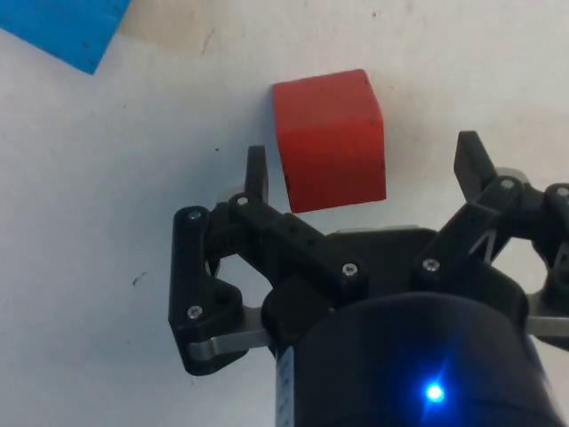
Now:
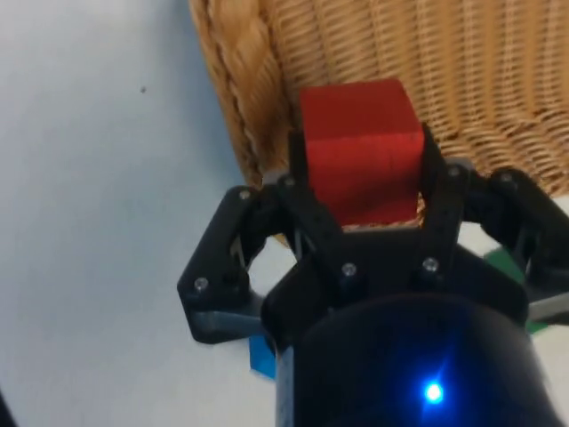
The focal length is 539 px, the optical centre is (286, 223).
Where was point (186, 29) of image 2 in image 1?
out of view
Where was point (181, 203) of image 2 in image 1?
out of view
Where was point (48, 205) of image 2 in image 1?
out of view
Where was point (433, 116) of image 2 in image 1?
out of view
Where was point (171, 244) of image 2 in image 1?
out of view
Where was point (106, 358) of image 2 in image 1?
out of view
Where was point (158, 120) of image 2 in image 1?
out of view
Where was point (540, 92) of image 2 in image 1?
out of view
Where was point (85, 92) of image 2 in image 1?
out of view
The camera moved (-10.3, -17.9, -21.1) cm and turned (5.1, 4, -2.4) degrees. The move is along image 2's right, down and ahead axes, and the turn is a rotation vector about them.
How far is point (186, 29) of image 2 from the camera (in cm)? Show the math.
In image 1: out of view, so can't triangulate
Depth ~ 31.4 cm
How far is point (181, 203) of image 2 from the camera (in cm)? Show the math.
In image 1: out of view, so can't triangulate
Depth ~ 38.0 cm
